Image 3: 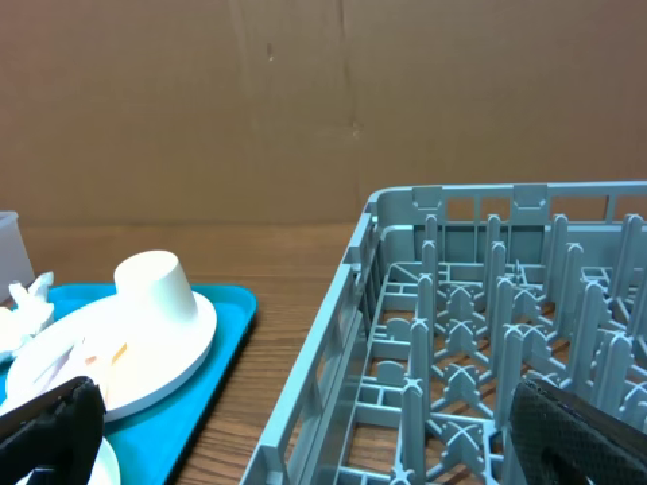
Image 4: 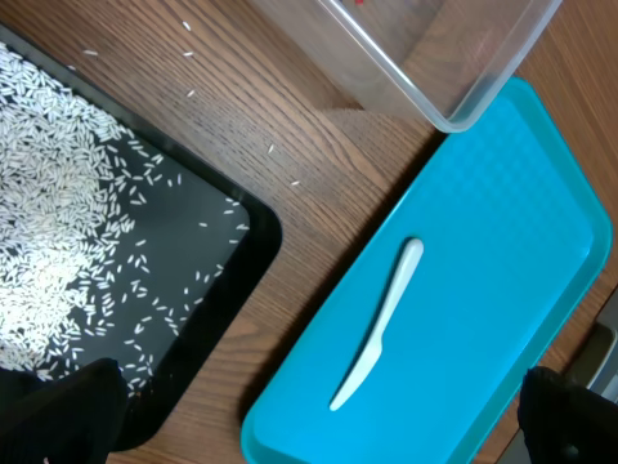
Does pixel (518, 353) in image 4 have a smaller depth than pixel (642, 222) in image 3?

No

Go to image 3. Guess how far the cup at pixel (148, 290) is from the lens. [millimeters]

363 mm

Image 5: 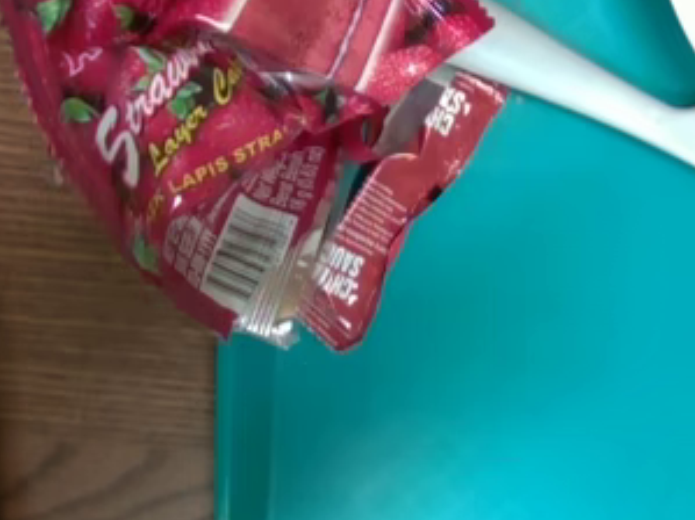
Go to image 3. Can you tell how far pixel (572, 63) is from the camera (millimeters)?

498 mm

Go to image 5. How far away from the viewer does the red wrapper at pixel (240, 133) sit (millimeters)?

182 mm

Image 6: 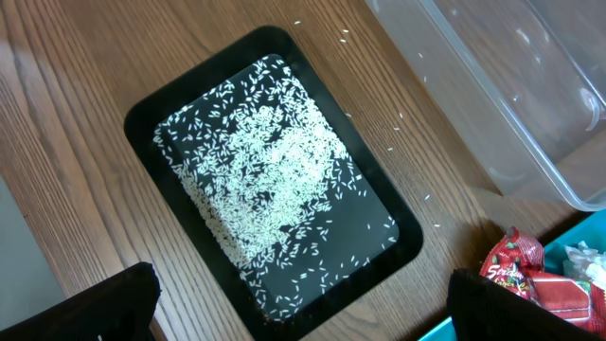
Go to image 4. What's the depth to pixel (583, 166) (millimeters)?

453 mm

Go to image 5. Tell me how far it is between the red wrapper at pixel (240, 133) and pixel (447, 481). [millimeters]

137 mm

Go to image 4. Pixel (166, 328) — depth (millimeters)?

301 mm

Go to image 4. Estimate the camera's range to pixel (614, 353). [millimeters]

508 mm

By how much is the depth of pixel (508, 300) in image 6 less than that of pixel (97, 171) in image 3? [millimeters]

644 mm

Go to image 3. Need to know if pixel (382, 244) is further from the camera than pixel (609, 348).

Yes

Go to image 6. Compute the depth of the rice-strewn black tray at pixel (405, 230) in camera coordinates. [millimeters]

319 mm

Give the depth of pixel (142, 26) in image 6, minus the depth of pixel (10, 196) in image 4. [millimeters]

101 mm

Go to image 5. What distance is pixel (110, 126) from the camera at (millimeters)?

163 mm

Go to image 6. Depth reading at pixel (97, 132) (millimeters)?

331 mm

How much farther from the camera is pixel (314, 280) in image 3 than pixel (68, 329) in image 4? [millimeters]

232 mm

